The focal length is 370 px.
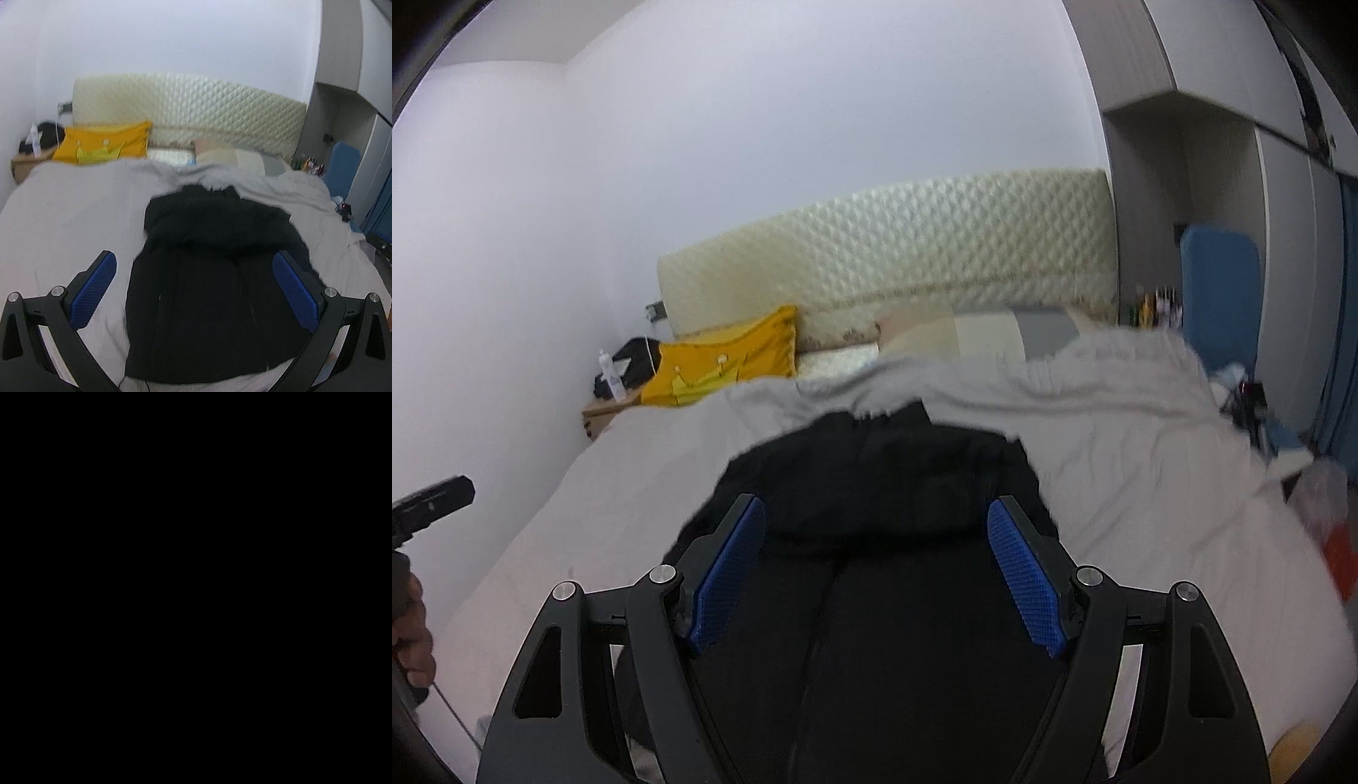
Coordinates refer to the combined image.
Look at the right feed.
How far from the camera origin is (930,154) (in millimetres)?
1010

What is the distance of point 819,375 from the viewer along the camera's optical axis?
1.12m

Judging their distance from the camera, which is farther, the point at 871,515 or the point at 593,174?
the point at 593,174

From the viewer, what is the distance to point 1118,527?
0.41 m

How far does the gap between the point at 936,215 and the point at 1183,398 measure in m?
0.86

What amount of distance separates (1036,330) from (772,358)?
774 mm

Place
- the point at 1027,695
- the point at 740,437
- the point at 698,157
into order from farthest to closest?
the point at 698,157 → the point at 740,437 → the point at 1027,695

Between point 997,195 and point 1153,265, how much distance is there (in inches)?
25.21

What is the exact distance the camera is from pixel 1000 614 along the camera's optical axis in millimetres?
311

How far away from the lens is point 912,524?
0.41 metres

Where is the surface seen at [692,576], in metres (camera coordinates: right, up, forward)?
(-0.042, -0.041, 0.072)

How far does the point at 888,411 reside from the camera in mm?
780

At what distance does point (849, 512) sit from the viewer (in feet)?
1.43

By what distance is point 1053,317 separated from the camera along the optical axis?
90.2cm

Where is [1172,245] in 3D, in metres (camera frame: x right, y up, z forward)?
(1.097, 0.562, 0.930)

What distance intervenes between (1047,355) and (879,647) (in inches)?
28.81
